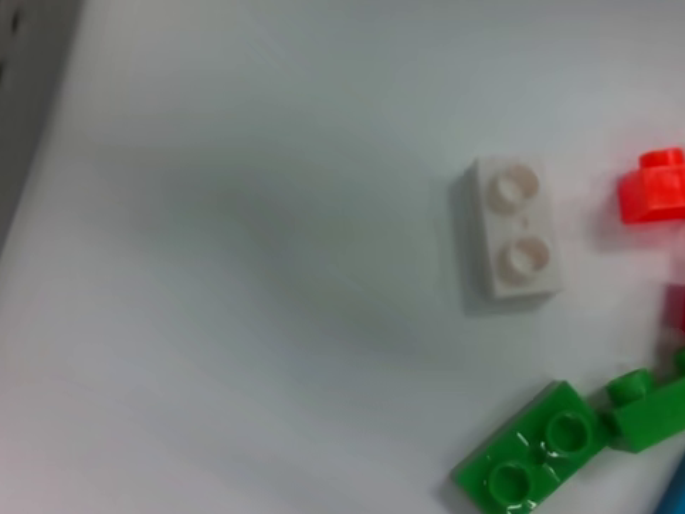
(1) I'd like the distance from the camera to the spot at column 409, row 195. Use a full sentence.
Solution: Looking through the camera, the spot at column 409, row 195 is about 0.20m away.
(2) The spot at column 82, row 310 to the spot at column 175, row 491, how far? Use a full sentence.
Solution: The real-world distance between the spot at column 82, row 310 and the spot at column 175, row 491 is approximately 0.05m.
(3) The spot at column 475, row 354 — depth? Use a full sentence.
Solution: The spot at column 475, row 354 is at a depth of 0.19m.
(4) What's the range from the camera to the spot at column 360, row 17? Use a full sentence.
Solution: The spot at column 360, row 17 has a depth from the camera of 0.20m.
